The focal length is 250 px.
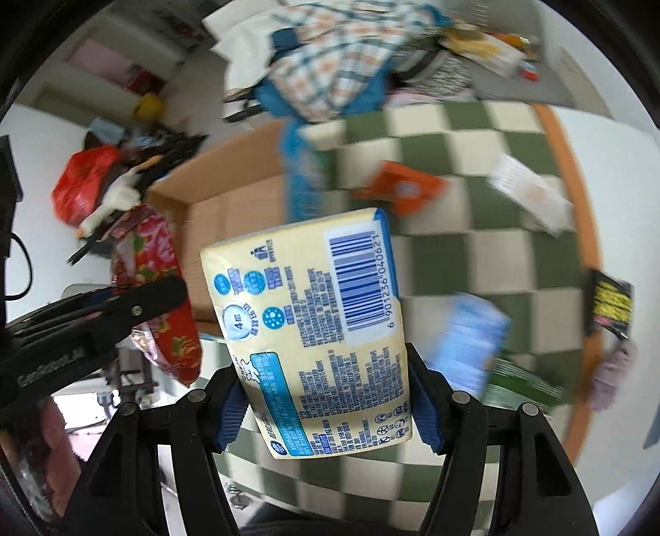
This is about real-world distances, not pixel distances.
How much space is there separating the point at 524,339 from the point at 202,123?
93.92 inches

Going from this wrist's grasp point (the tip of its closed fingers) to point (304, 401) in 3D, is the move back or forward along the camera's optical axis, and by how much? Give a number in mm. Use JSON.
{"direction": "back", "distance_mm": 42}

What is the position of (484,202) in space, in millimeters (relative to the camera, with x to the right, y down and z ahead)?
(188, -92, 256)

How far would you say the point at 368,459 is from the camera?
0.279 m

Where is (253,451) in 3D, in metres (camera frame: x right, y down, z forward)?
(-0.127, 0.297, 0.352)

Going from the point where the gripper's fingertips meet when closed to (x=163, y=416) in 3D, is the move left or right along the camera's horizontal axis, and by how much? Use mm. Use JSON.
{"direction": "left", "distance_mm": 56}

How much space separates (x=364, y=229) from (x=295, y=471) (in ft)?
1.331

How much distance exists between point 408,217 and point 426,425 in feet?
0.856

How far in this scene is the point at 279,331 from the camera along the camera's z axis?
8.3 cm

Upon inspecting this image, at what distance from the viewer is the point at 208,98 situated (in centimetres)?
172.0

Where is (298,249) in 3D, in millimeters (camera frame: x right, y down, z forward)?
(-9, -9, 78)

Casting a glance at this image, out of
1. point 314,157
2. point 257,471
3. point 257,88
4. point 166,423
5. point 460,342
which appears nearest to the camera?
point 166,423

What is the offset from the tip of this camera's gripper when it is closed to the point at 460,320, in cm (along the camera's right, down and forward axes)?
(12.8, 0.4, 9.4)

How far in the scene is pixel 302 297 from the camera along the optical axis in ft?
0.265

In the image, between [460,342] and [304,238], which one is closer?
[304,238]

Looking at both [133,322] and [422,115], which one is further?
[422,115]

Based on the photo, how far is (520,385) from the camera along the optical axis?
0.213 meters

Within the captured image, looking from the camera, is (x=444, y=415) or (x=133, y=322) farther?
(x=133, y=322)

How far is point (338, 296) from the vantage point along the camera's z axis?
0.081 meters

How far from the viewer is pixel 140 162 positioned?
50.53 inches

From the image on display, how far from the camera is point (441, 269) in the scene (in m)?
0.273

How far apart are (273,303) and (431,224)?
25.5cm

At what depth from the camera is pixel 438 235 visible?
277mm

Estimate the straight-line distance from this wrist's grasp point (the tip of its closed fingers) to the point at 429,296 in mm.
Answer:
187

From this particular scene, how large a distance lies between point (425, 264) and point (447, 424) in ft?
0.783

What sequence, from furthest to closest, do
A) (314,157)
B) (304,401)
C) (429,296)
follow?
(314,157), (429,296), (304,401)

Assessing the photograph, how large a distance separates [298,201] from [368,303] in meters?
0.196
